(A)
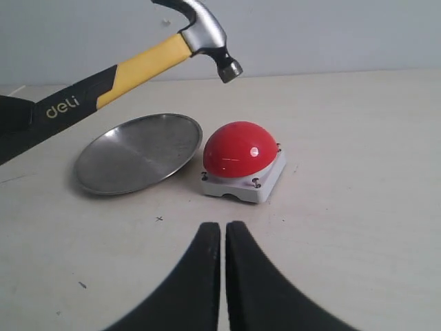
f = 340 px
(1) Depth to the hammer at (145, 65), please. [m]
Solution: 0.302
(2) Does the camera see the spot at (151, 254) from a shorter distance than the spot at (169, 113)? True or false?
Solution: True
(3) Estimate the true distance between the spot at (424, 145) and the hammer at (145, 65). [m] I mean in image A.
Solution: 0.339
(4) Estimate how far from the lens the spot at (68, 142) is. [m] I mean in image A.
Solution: 0.641
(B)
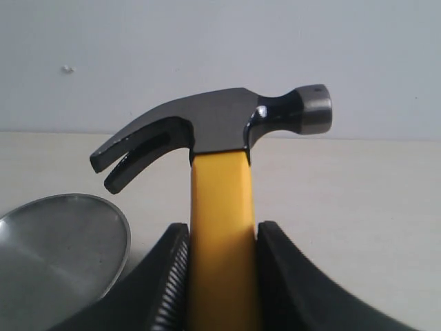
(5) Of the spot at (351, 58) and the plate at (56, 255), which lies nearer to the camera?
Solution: plate at (56, 255)
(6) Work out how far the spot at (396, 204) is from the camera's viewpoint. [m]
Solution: 0.459
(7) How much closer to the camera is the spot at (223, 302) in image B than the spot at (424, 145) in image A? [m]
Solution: 0.326
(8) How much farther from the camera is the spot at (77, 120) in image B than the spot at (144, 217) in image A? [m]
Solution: 0.217
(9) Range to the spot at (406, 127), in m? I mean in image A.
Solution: 0.448
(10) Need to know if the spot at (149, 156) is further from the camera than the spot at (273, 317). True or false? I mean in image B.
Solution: True
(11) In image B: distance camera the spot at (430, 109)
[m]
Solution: 0.532
